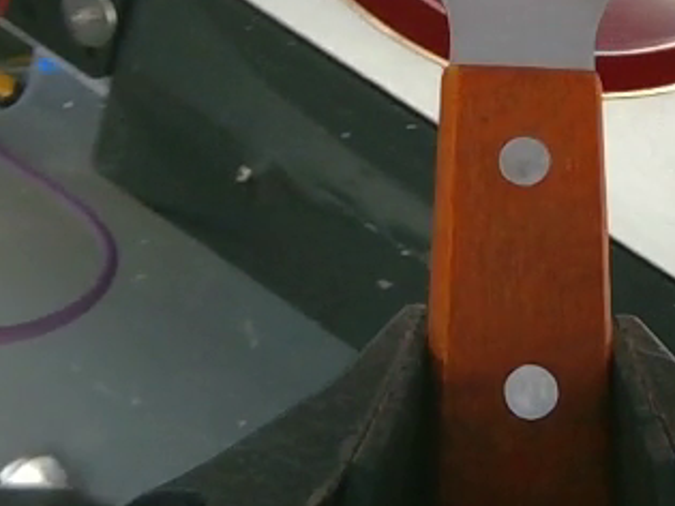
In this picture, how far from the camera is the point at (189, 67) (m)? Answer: 0.470 meters
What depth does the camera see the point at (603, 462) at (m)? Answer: 0.110 meters
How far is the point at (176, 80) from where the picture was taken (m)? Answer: 0.478 meters
